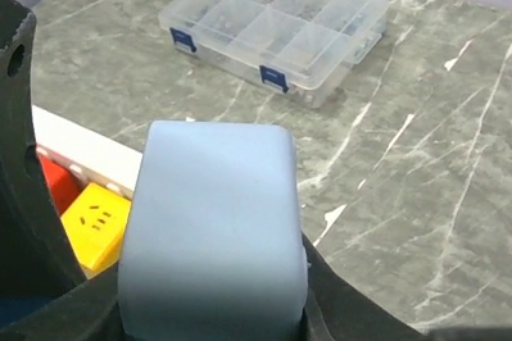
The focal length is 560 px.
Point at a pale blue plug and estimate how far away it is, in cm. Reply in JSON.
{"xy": [211, 223], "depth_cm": 9.7}
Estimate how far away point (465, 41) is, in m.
0.53
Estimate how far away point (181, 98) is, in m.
0.56
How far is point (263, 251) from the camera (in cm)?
9.3
